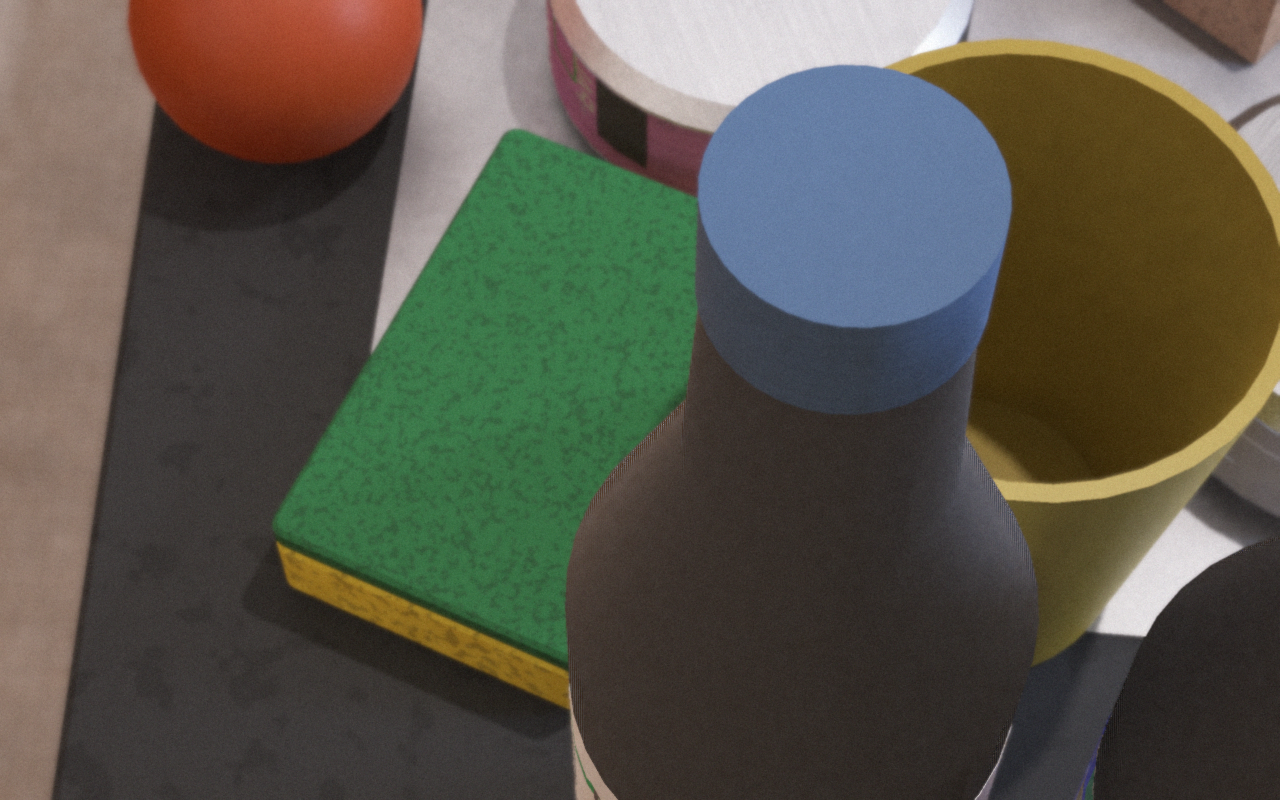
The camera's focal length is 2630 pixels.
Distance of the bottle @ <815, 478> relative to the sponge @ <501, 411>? 207 mm
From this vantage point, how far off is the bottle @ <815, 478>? 272 mm
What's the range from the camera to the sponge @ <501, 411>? 474 mm
